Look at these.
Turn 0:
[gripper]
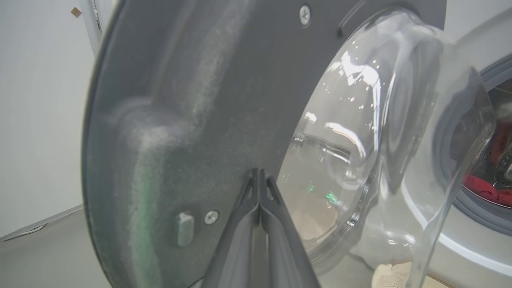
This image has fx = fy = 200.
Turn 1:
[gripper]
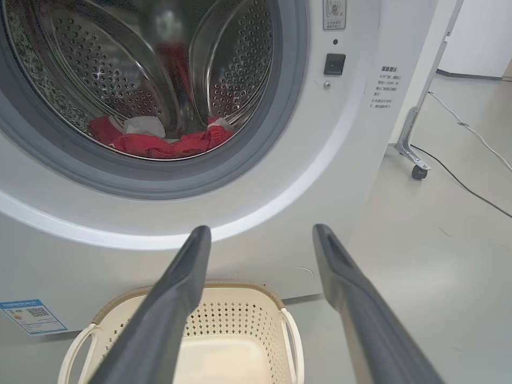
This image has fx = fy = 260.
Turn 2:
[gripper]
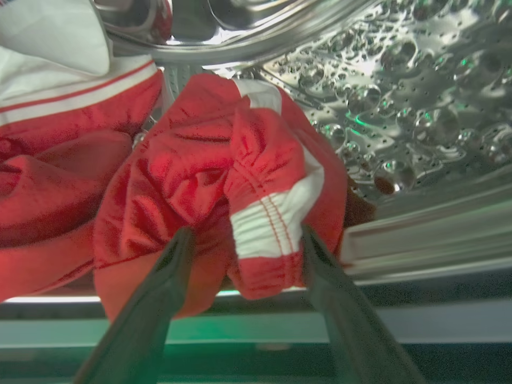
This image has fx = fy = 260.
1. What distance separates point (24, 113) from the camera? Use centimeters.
16.9 centimeters
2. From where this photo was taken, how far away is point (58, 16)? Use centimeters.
18.3 centimeters
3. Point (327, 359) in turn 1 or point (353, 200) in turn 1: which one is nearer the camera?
Point (353, 200) in turn 1
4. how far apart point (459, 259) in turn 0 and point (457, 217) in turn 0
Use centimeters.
9.2 centimeters
